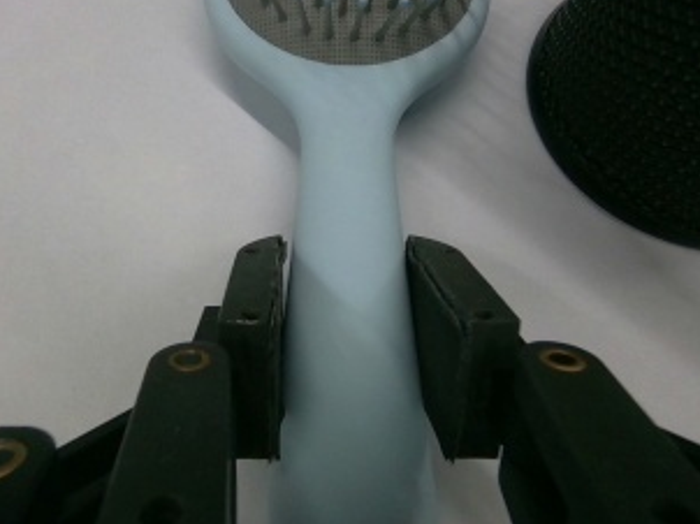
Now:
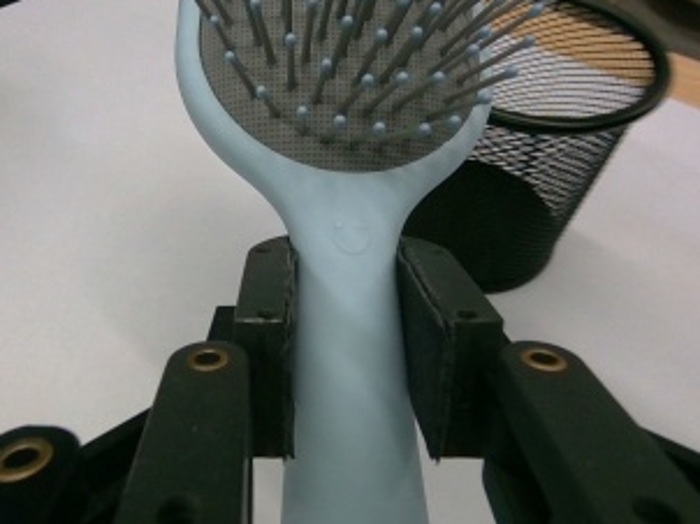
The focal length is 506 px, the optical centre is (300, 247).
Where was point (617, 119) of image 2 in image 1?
out of view
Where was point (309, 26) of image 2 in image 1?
out of view
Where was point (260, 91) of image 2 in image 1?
moved
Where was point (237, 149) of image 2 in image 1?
moved
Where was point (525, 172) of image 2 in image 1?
out of view
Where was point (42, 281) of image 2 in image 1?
out of view
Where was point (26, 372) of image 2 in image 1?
out of view
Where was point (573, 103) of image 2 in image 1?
out of view
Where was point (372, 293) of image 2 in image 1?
moved
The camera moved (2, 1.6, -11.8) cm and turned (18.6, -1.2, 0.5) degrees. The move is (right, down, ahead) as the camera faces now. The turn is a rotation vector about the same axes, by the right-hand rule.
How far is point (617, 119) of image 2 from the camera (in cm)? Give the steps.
Match in image 1: out of view, so can't triangulate
Estimated depth ~ 14.9 cm
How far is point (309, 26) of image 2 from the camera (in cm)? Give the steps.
Match in image 1: out of view, so can't triangulate
Estimated depth ~ 9.4 cm
